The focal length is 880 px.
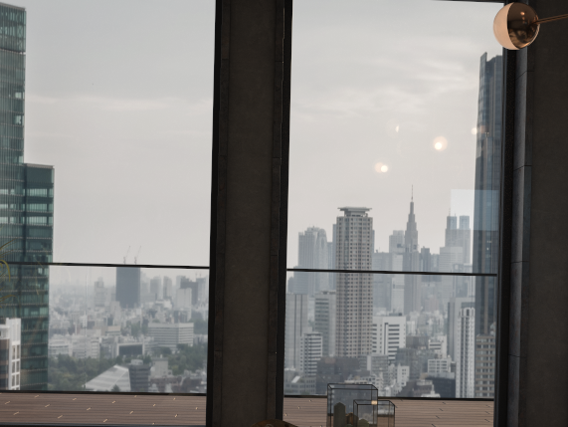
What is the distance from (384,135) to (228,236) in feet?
4.09

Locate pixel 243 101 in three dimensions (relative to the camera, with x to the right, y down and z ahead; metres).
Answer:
(-0.25, -0.69, 5.55)

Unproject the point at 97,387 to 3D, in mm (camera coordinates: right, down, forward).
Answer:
(-1203, 1125, 5635)

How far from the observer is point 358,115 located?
19.1 feet

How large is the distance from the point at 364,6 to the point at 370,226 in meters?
1.44

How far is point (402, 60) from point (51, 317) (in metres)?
2.83

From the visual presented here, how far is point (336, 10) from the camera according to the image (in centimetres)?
589

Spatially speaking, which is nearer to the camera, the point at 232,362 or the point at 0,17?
the point at 232,362

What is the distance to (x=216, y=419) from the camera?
534 centimetres

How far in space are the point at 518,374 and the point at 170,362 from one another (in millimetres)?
2226

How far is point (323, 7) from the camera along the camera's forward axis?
5.89 metres

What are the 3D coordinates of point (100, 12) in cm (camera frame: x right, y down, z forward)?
(-118, -129, 585)

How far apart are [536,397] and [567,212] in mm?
1187

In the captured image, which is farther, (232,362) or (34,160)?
(34,160)

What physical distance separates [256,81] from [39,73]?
1422 millimetres

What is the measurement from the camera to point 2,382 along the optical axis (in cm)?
562

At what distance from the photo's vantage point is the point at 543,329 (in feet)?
17.9

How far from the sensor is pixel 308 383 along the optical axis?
18.6ft

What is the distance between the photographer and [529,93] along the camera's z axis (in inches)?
219

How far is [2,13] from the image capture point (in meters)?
5.84
